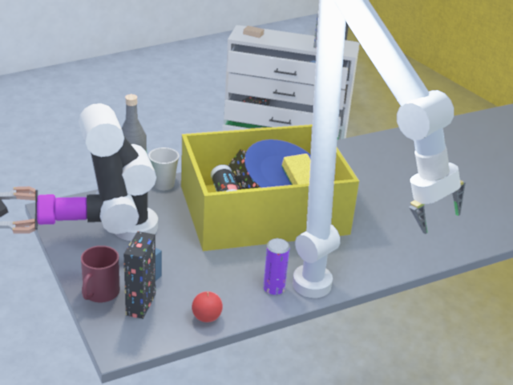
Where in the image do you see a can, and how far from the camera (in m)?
(276, 266), 1.871 m

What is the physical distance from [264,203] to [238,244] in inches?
5.30

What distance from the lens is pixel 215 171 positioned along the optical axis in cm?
214.5

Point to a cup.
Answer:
(164,167)

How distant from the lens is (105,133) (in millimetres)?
1866

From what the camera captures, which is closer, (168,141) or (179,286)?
(179,286)

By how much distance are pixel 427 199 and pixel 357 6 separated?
0.384 m

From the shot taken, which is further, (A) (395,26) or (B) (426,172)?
(A) (395,26)

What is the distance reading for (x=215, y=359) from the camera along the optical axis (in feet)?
9.465

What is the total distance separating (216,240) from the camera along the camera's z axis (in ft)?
6.681

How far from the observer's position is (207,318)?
5.904 feet

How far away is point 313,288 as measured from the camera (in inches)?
74.98

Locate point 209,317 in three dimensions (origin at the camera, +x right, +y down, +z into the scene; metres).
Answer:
(-0.104, 0.277, 1.799)

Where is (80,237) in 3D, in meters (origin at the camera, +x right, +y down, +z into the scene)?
(-0.448, 0.113, 2.061)

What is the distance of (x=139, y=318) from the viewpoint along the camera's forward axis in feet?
5.993

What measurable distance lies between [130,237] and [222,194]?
27.4 cm

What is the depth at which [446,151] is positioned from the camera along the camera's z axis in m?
1.502

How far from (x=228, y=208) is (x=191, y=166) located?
169 mm

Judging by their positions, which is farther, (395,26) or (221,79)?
(395,26)
